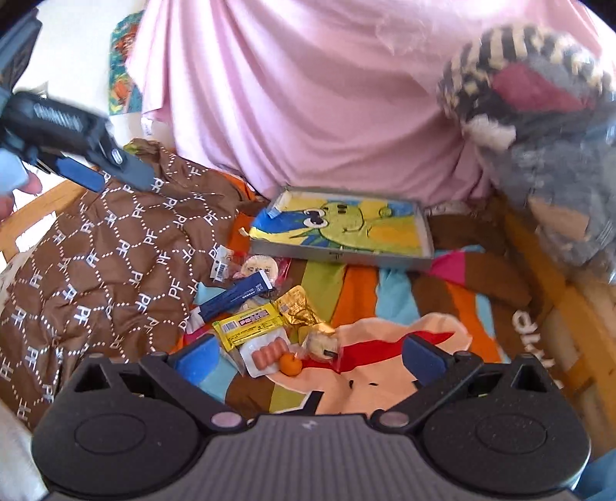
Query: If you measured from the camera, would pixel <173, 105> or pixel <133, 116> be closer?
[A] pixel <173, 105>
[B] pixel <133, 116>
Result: A
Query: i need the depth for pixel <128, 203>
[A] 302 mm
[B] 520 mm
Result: B
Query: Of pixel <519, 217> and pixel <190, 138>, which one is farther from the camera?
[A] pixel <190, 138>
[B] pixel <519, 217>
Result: A
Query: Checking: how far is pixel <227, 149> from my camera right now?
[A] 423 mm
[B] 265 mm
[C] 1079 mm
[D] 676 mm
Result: D
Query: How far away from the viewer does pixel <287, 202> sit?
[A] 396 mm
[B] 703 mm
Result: B
